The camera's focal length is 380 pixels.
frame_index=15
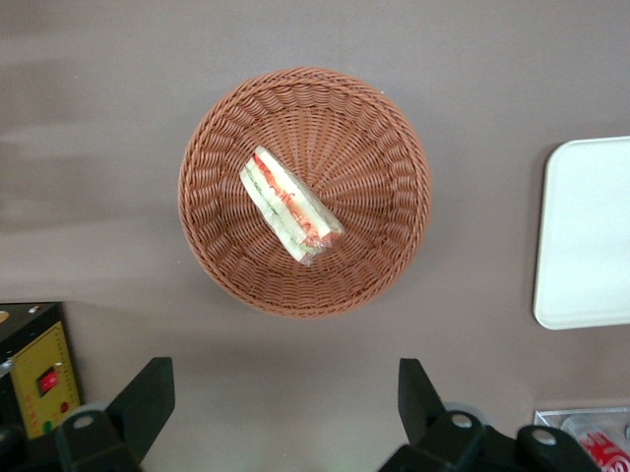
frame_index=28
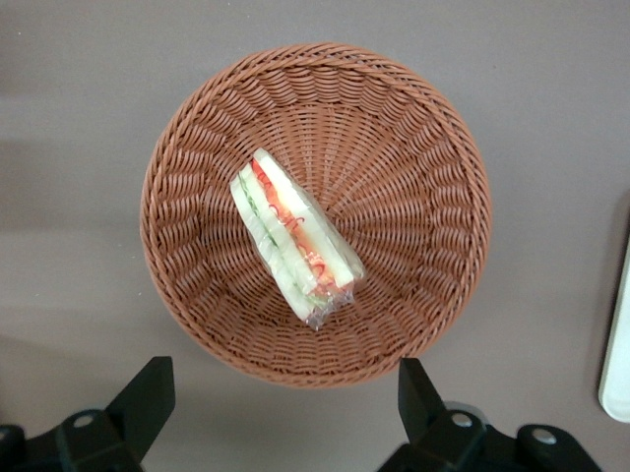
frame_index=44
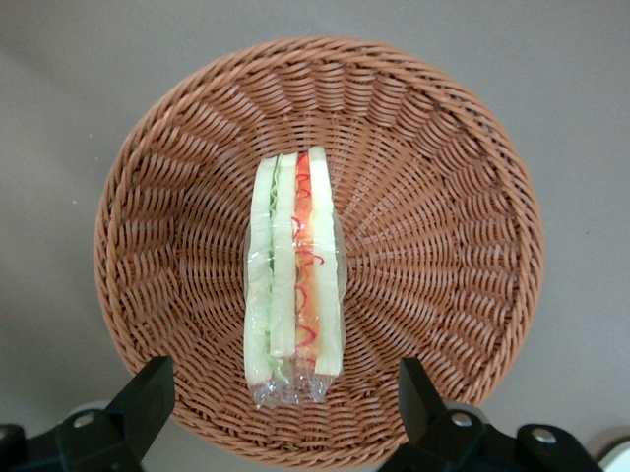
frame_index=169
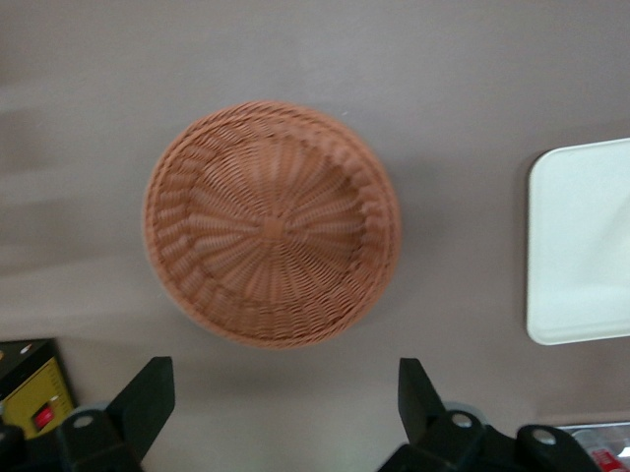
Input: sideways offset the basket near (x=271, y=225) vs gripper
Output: left: 4.3 centimetres
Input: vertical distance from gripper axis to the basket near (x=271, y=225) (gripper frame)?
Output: up: 2.0 centimetres
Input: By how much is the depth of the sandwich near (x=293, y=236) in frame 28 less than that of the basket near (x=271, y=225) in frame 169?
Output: 19.7 centimetres
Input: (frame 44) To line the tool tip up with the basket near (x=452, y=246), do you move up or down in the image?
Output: up
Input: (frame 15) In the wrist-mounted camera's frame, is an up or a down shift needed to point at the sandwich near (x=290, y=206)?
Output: up
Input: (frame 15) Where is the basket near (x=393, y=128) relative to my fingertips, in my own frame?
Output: right: 9.8 centimetres; up: 13.3 centimetres; forward: 28.6 centimetres
